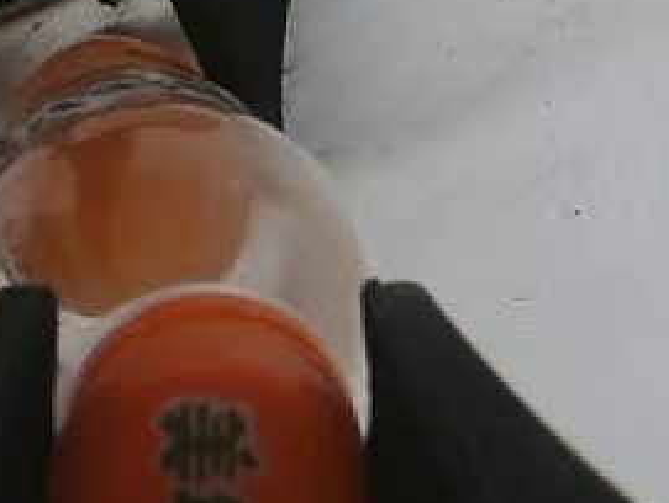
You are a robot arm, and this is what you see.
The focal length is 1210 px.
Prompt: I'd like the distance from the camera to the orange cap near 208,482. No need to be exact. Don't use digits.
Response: Eleven centimetres.

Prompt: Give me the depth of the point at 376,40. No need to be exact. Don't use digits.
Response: Thirty-five centimetres.

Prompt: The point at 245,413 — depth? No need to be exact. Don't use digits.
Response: Eleven centimetres.

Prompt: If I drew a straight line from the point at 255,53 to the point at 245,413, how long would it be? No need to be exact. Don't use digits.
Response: Twenty centimetres.

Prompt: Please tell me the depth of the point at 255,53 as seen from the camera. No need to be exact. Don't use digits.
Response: Thirty centimetres.

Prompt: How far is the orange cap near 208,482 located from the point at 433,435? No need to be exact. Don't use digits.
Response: Two centimetres.

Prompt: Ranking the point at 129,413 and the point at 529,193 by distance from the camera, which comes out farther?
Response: The point at 529,193.

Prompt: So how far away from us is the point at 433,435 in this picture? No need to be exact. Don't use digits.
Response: Nine centimetres.

